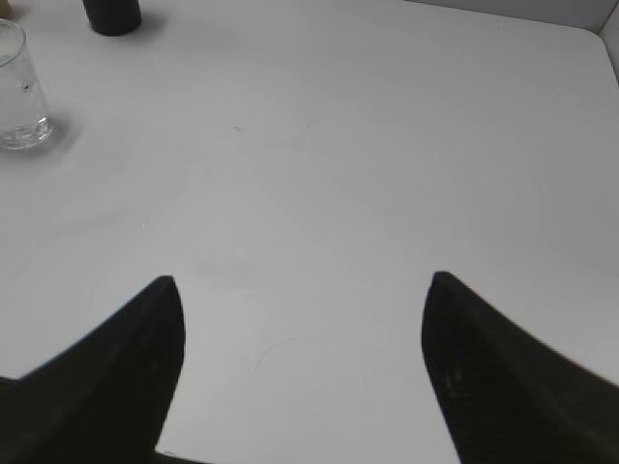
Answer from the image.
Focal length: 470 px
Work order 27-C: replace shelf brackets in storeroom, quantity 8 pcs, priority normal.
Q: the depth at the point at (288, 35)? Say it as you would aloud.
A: Five hundred sixty-eight millimetres
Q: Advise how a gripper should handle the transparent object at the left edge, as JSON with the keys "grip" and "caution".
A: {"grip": "close gently around the sides and keep it upright", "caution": "it may break or spill if squeezed or tipped"}
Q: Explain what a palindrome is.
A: A palindrome is a word or phrase that reads the same forwards and backwards, such as "level".
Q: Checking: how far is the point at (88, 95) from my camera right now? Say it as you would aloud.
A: Four hundred eighty-four millimetres
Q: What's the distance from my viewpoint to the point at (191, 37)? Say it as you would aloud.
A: Five hundred fifty-two millimetres
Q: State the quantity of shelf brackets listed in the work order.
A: 8 pcs
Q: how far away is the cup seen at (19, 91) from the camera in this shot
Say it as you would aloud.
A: Three hundred ninety-seven millimetres
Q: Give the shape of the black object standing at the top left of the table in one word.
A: Cylindrical
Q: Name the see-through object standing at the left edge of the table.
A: A drinking glass
